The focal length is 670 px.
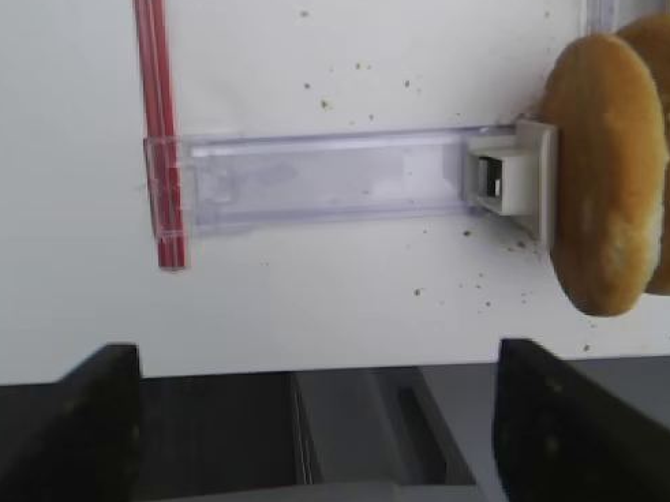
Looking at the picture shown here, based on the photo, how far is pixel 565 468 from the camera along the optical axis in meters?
0.094

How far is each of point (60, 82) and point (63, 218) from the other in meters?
0.052

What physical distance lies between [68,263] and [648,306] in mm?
237

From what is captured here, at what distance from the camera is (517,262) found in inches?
10.85

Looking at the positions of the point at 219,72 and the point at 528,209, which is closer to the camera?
the point at 528,209

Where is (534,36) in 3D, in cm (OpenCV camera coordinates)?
(7.5, -8.1, 25.3)

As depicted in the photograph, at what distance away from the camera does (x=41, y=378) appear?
274mm

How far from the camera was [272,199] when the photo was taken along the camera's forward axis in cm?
26.1

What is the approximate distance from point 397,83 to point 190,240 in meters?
0.101

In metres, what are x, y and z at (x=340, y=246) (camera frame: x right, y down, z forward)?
(0.002, -0.002, 0.268)

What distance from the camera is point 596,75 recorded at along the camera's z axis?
0.189 m

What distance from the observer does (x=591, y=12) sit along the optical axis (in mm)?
253

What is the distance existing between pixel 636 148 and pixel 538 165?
0.043 metres

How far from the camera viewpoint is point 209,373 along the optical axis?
278mm

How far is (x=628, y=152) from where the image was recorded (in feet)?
0.572

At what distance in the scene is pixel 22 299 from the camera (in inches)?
10.40

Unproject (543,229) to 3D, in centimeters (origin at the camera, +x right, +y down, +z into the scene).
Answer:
(6.6, -0.7, 21.4)

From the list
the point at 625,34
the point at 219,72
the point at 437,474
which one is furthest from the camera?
the point at 437,474

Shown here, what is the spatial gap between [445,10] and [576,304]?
0.383 ft

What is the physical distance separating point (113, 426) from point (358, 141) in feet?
0.569

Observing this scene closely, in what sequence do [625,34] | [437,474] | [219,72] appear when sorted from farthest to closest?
[437,474] → [219,72] → [625,34]

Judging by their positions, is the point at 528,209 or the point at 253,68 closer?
the point at 528,209

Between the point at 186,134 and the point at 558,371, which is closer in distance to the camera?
the point at 558,371
